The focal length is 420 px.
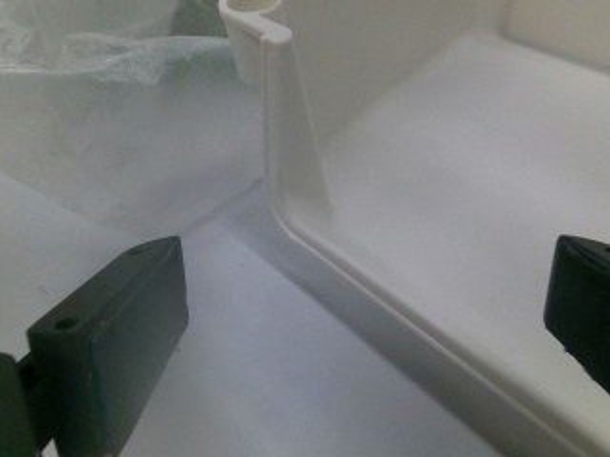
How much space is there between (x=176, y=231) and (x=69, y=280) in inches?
1.78

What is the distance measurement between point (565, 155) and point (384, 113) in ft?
0.285

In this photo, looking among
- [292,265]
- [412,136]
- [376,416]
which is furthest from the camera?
[412,136]

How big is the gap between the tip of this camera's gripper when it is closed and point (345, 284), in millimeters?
47

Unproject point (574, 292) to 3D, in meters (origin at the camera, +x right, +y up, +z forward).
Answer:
(0.054, -0.013, 0.079)

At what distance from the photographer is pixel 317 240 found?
161mm

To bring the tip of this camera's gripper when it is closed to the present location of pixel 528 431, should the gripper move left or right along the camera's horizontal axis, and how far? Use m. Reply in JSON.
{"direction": "right", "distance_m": 0.053}

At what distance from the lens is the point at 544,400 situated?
4.76 inches

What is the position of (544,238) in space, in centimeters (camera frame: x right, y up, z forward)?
(9.5, -0.4, 15.9)

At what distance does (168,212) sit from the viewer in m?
0.182

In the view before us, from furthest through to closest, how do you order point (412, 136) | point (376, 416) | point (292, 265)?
point (412, 136)
point (292, 265)
point (376, 416)

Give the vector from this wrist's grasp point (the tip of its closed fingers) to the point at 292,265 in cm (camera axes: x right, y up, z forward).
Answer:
(-2.0, -0.8, 5.3)

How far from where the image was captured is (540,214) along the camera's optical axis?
166 mm

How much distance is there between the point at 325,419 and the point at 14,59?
0.452 ft

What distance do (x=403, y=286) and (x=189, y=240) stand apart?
0.090 meters

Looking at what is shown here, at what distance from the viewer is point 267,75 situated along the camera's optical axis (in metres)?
0.118

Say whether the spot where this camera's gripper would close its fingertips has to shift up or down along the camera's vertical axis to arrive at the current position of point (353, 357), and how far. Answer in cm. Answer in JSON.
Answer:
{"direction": "down", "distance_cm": 3.7}

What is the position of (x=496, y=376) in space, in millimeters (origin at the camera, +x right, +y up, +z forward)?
(60, -47, 127)

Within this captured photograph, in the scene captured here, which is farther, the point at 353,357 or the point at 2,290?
the point at 2,290

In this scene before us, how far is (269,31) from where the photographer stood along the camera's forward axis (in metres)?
0.113

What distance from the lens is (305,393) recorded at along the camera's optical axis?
135 millimetres

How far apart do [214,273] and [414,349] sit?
3.19 inches

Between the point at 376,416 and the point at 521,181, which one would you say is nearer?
the point at 376,416

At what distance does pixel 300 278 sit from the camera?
16.0 cm

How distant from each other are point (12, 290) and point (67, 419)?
13.6 centimetres

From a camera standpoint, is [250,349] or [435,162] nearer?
[250,349]

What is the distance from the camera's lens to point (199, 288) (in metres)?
0.163
